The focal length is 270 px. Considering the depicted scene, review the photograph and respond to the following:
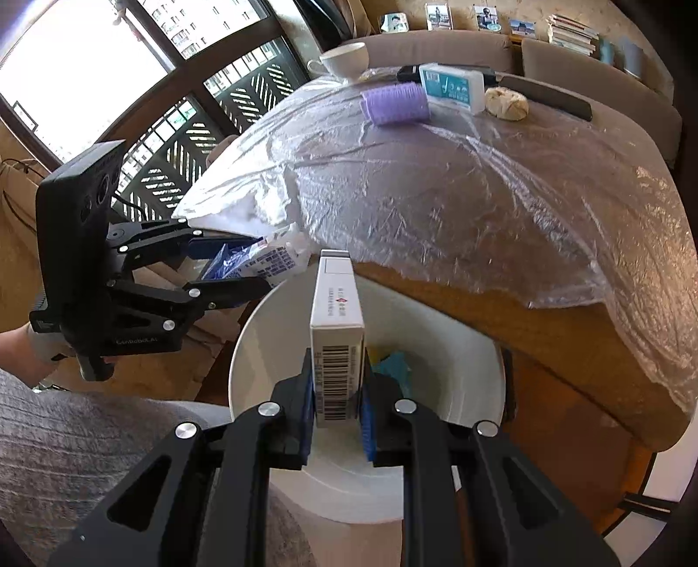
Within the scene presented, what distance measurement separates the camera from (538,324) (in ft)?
0.420

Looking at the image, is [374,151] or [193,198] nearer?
[374,151]

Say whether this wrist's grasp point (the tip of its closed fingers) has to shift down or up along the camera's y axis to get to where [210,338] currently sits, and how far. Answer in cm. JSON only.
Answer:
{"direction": "down", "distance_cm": 14.5}

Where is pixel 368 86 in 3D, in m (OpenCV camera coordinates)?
(0.050, -0.343, 0.345)

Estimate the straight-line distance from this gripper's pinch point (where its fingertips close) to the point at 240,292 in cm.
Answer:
8.4

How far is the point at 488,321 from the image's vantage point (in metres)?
0.143

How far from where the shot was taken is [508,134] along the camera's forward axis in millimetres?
199

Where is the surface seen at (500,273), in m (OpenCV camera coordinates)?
(0.105, -0.013, 0.151)

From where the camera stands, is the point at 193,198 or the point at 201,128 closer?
the point at 193,198

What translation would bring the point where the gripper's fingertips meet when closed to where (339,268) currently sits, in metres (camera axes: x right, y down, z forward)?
(-0.001, -0.049, 0.001)

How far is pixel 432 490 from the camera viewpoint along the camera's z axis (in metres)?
0.046

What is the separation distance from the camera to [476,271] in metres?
0.158

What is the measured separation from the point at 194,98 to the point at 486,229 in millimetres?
1322

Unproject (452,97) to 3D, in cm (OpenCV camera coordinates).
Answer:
(13.1, -22.6, 22.8)

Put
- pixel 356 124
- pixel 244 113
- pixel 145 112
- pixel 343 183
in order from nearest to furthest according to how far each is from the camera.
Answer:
pixel 343 183 < pixel 356 124 < pixel 145 112 < pixel 244 113

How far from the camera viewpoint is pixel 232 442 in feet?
0.199

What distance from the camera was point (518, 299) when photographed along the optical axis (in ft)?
0.458

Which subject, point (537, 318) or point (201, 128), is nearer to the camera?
point (537, 318)

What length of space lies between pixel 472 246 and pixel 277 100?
164.5 cm

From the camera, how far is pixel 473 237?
16.9 cm

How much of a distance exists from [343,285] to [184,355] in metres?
1.102

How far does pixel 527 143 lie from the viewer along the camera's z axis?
0.611ft

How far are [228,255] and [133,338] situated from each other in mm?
96

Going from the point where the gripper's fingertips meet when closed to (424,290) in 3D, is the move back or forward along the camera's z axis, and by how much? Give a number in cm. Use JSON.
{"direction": "forward", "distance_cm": 3.8}

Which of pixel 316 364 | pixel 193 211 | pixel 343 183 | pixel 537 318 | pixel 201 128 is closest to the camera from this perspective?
pixel 316 364
